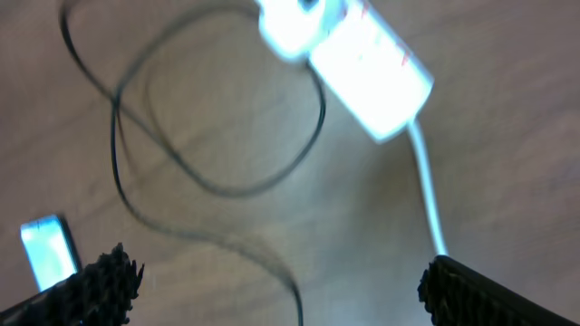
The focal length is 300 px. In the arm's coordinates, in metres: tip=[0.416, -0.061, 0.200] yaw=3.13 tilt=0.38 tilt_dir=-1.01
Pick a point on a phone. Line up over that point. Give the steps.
Phone: pixel (45, 234)
Where the gripper would land: (332, 174)
Gap right in the image ≈ -0.370 m
Gap up in the image ≈ -0.093 m
Image right, in the arm's axes = (cos(yaw), sin(yaw)) = (cos(3.13), sin(3.13)) = (-1.000, 0.012)
Image up, in the arm's axes = (-sin(yaw), cos(yaw)) = (-0.012, -1.000)
Move = gap right · image right + gap up · image up = -0.370 · (-1.000, 0.012) + (-0.093) · (-0.012, -1.000) = (0.371, 0.089) m
Goal = tip + move = (0.416, -0.061) + (0.371, 0.089) = (0.787, 0.028) m
Length of the move = √(0.371² + 0.089²) = 0.382 m
Lined up before the move (within 0.02 m)? 0.382 ≥ 0.02, so no
